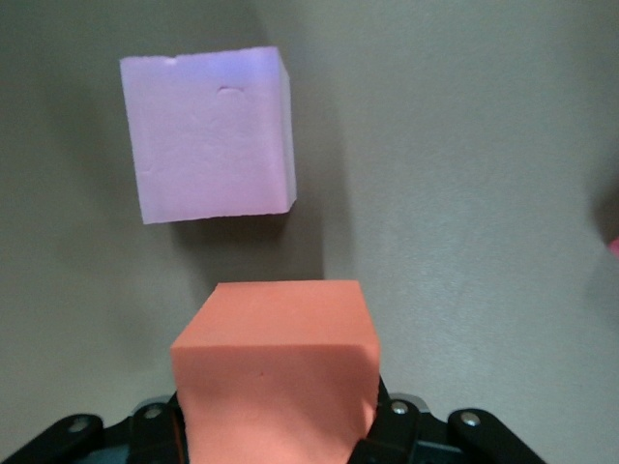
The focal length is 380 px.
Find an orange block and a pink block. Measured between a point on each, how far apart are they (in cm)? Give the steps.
Orange block: at (276, 360), depth ~ 10.5 cm
Pink block: at (209, 113), depth ~ 14.1 cm
Gap in the image plane ~ 8.6 cm
Depth gap = 14.1 - 10.5 = 3.6 cm
Straight-line distance = sqrt(gap in the image plane**2 + depth gap**2) = sqrt(8.6**2 + 3.6**2) = 9.3 cm
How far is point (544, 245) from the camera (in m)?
0.203
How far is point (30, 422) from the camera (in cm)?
24.6
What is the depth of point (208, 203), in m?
0.148
